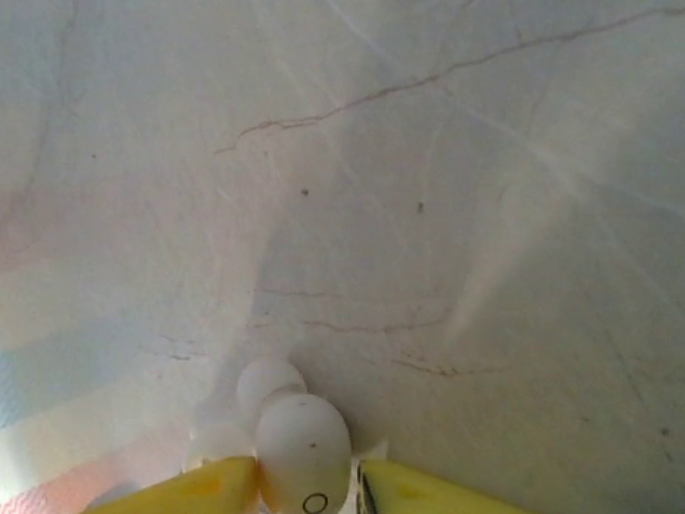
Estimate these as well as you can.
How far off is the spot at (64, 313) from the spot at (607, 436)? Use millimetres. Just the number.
173
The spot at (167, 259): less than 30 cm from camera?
yes
